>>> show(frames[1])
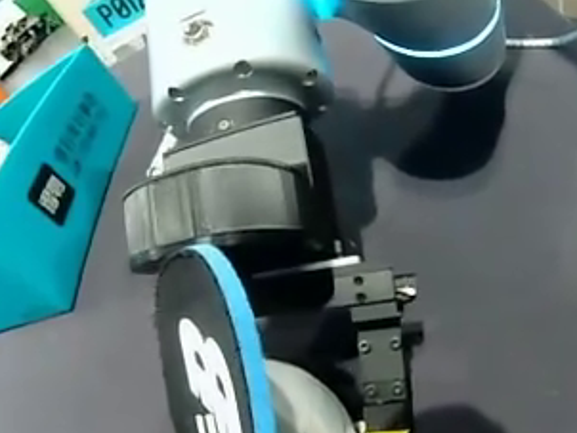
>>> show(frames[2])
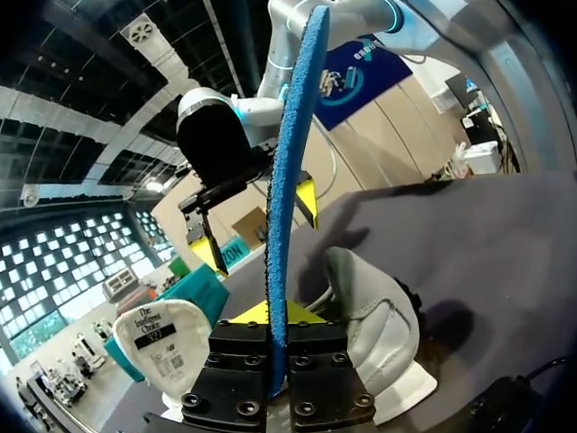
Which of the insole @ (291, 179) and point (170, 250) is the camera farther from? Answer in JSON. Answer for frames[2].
{"value": "point (170, 250)"}
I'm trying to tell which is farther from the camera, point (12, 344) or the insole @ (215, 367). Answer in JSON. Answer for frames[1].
{"value": "point (12, 344)"}
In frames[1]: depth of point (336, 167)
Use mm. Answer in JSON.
{"value_mm": 349}
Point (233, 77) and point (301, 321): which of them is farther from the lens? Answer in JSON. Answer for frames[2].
{"value": "point (233, 77)"}
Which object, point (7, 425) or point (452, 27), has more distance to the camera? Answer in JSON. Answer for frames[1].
{"value": "point (7, 425)"}
